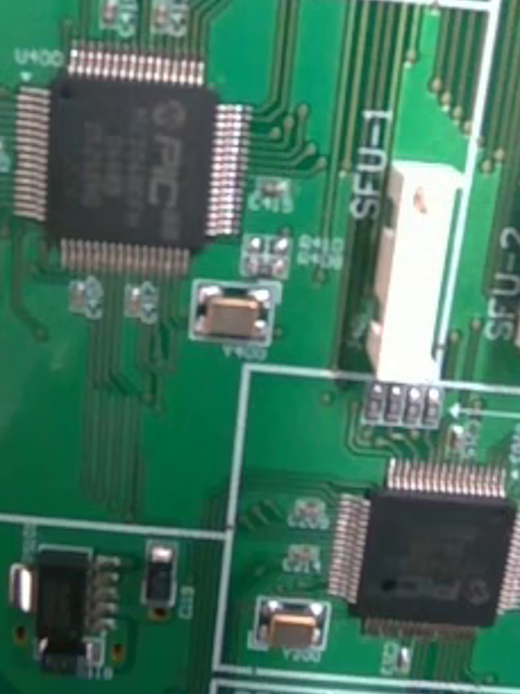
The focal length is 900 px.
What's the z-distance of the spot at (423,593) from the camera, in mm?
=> 64 mm.
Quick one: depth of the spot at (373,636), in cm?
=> 6.5 cm.
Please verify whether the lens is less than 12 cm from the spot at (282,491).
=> Yep.
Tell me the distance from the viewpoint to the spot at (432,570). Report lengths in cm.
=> 6.3 cm.
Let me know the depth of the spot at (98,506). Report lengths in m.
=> 0.062 m.
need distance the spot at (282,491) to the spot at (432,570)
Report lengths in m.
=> 0.012 m.
